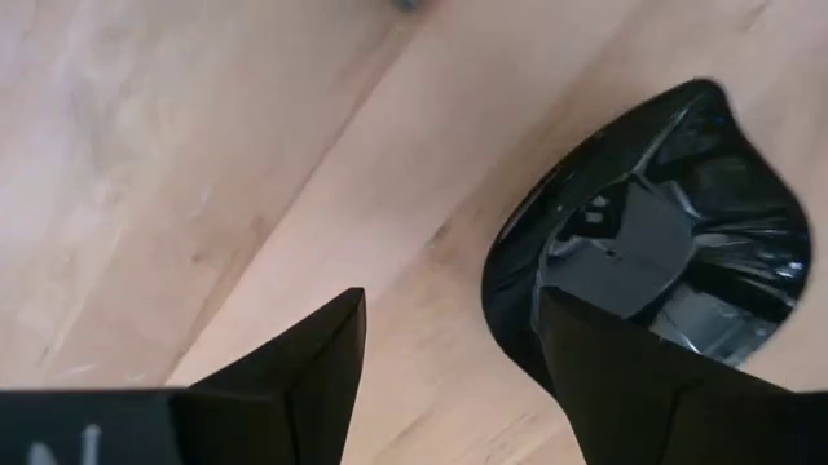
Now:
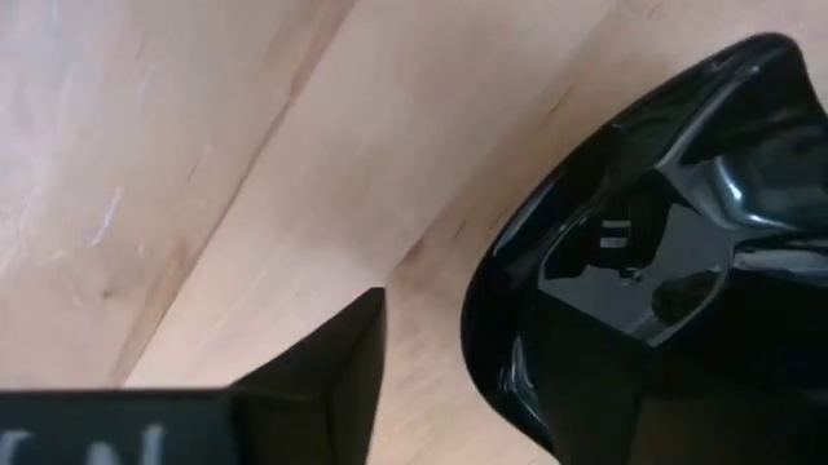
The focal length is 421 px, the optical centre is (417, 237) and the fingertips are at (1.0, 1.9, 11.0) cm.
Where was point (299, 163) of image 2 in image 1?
[358, 159]
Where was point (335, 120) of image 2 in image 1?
[388, 127]
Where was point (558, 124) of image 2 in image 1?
[561, 129]
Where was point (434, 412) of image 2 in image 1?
[449, 367]
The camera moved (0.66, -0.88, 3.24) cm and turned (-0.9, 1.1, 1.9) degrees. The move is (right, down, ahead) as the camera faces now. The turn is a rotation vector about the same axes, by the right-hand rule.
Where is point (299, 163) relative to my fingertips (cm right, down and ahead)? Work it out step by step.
Match in image 1: (358, 159)
Lens distortion: small
Corrected for the turn = (358, 159) rotated by (0.9, -1.1, -1.9) degrees = (347, 154)
Disparity in x = 347 − 299 = 48 px
Pixels from centre = 347 − 417 = -70 px
Depth = (focal length × move right − pixels from centre × move ahead) / disparity = (421 × 0.66 − (-70) × 3.24) / 48 = (277.86 − (-226.8)) / 48 = 504.66 / 48 = 10.5 cm
Right of the camera = (x − centre x) × depth / focal length = (299 − 417) × 10.5 / 421 = -2.9 cm
Down from the camera = (y − centre y) × depth / focal length = (163 − 237) × 10.5 / 421 = -1.8 cm
From the fingertips = (right, down, depth) − fingertips = (-2.9, -1.8, 10.5) − (1.0, 1.9, 11.0) = (-3.9, -3.7, -0.5) cm
Would closing now pinch that exact spot? no
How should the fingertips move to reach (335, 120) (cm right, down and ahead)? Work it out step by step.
Match in image 1: (388, 127)
Lens distortion: small
Corrected for the turn = (388, 127) rotated by (0.9, -1.1, -1.9) degrees = (376, 121)
Disparity in x = 376 − 335 = 41 px
Pixels from centre = 376 − 417 = -41 px
Depth = (focal length × move right − pixels from centre × move ahead) / disparity = (421 × 0.66 − (-41) × 3.24) / 41 = (277.86 − (-132.84)) / 41 = 410.7 / 41 = 10.0 cm
Right of the camera = (x − centre x) × depth / focal length = (335 − 417) × 10.0 / 421 = -1.9 cm
Down from the camera = (y − centre y) × depth / focal length = (120 − 237) × 10.0 / 421 = -2.8 cm
From the fingertips = (right, down, depth) − fingertips = (-1.9, -2.8, 10.0) − (1.0, 1.9, 11.0) = (-2.9, -4.7, -1.0) cm
Would closing now pinch that exact spot? no
